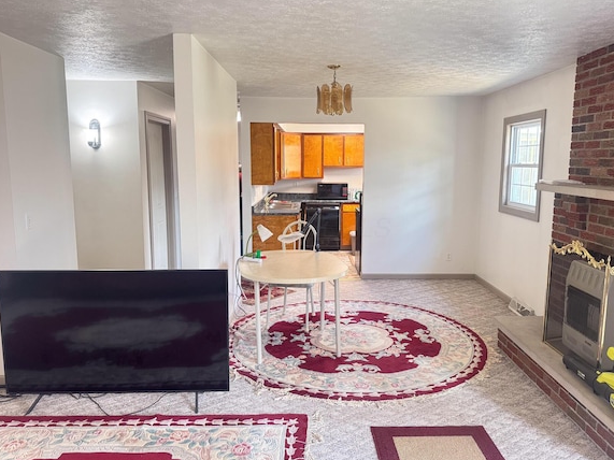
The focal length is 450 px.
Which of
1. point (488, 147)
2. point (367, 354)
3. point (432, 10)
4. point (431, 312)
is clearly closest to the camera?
point (432, 10)

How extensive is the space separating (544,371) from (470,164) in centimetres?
334

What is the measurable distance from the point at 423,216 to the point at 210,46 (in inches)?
141

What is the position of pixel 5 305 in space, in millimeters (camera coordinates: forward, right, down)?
(2641, -1723, 434)

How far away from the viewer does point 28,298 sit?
8.64 ft

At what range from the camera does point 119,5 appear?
2.36 m

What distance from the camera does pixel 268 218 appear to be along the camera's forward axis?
5.87m

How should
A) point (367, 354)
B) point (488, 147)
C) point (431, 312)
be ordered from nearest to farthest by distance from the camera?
point (367, 354)
point (431, 312)
point (488, 147)

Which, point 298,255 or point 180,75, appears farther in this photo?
point 298,255

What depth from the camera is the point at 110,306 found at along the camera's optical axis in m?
2.65

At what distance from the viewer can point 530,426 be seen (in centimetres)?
257

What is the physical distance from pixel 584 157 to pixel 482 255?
7.90 feet

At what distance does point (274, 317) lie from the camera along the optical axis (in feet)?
14.4

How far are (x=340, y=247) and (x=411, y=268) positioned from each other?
83.9 inches

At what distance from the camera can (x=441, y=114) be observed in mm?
5582

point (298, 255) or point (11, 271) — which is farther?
point (298, 255)

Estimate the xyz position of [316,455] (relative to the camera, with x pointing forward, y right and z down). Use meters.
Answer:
(2.33, 0.05, 1.16)

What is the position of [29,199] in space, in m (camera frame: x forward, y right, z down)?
(3.09, -1.86, -0.21)

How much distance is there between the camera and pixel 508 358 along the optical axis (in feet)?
11.2

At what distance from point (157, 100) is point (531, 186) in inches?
164

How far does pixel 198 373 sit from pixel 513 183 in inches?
156

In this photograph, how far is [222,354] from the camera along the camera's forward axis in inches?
105

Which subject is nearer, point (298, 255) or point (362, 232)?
point (298, 255)
